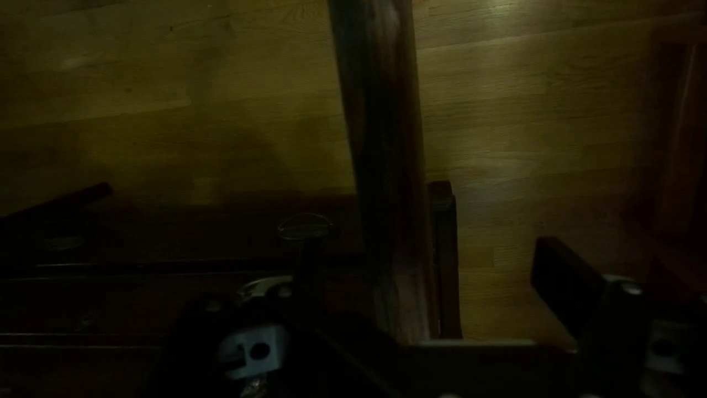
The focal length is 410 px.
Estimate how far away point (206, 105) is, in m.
0.940
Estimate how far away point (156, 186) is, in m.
1.049
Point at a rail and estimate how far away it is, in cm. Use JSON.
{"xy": [386, 127], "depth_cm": 11.7}
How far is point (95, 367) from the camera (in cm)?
47.7
